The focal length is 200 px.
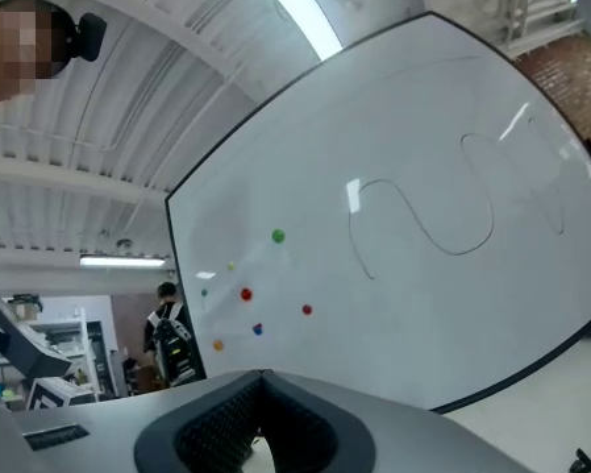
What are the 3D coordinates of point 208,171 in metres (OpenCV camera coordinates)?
(-0.304, -0.242, 0.670)

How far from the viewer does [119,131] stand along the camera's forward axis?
50.41 inches

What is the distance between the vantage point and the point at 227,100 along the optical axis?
162.4cm

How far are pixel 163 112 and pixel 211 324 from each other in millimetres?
1865

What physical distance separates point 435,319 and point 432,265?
100mm

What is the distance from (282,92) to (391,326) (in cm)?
72.8

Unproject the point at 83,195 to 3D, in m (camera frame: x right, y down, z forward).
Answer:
(-2.234, -0.566, 1.446)

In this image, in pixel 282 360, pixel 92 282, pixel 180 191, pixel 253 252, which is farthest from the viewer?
pixel 92 282

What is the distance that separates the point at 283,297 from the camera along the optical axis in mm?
446

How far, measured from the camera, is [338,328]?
382 millimetres

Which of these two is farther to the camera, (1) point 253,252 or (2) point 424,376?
(1) point 253,252

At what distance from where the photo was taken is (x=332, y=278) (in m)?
0.42

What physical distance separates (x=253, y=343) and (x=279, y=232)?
0.29 metres

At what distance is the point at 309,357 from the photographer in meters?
0.38

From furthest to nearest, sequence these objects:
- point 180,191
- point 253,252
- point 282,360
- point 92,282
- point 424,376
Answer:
point 92,282
point 180,191
point 253,252
point 282,360
point 424,376

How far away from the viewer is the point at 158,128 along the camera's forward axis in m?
1.50

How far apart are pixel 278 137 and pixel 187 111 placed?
5.153 feet

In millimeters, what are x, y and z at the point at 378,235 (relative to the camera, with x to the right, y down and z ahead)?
(170, -6, 404)

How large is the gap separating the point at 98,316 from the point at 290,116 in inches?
204.96

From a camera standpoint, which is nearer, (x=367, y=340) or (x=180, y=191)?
(x=367, y=340)

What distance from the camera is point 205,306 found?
20.87 inches

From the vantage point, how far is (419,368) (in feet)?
0.99

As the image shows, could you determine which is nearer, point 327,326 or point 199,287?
point 327,326
